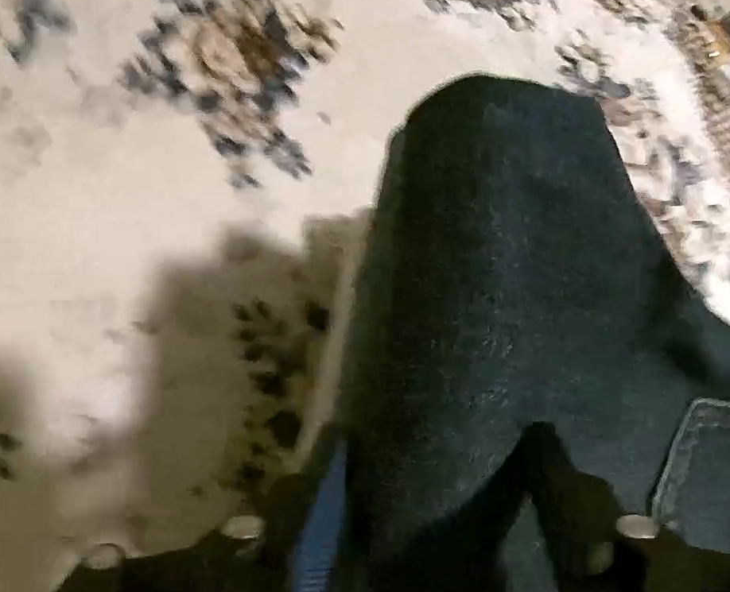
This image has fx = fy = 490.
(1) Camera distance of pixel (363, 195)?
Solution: 40.7 cm
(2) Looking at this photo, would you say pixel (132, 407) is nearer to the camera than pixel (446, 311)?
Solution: nope
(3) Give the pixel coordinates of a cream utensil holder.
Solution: I don't see the cream utensil holder anywhere in the frame.
